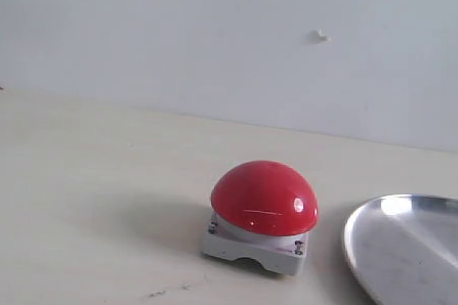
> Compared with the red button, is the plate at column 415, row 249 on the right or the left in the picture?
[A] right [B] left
[A] right
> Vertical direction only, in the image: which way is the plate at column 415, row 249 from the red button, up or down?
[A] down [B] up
[A] down
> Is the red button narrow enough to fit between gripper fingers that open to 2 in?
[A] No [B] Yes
[A] No
